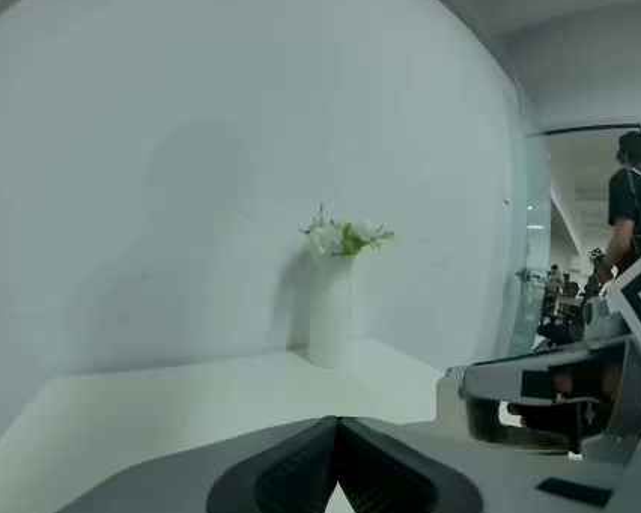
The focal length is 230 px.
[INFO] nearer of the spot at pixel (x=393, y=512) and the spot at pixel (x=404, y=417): The spot at pixel (x=393, y=512).
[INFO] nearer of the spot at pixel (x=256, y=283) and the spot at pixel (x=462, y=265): The spot at pixel (x=256, y=283).
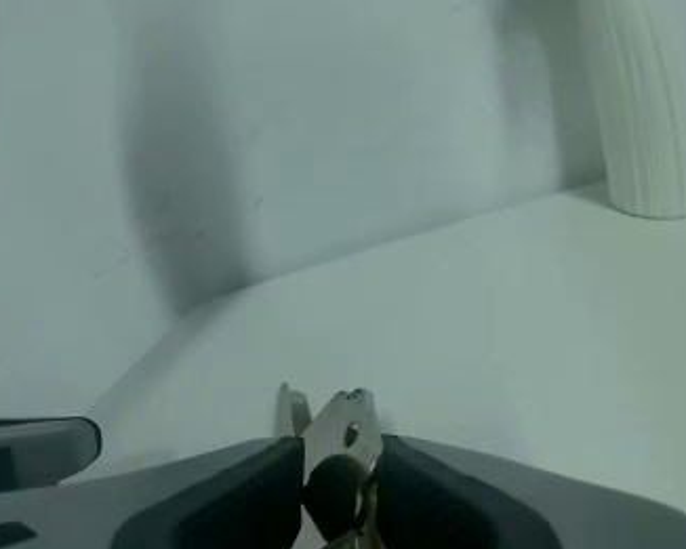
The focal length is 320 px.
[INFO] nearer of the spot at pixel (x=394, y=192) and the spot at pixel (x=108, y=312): The spot at pixel (x=394, y=192).
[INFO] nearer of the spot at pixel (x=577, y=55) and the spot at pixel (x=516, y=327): The spot at pixel (x=516, y=327).
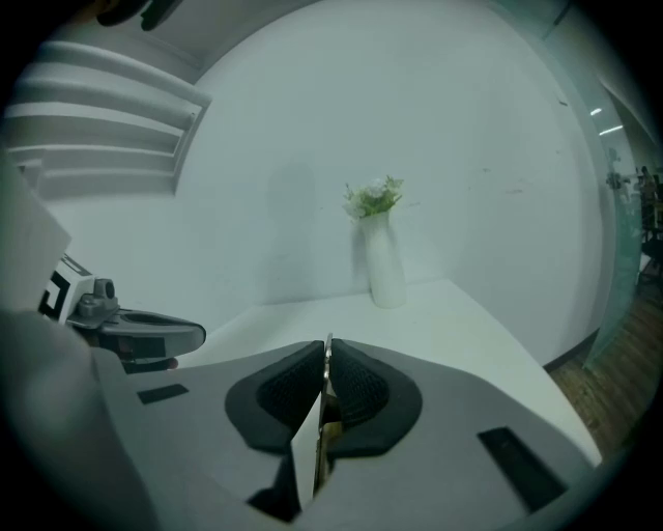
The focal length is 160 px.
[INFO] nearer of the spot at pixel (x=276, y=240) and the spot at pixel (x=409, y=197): The spot at pixel (x=409, y=197).
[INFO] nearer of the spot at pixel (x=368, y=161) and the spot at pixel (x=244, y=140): The spot at pixel (x=368, y=161).
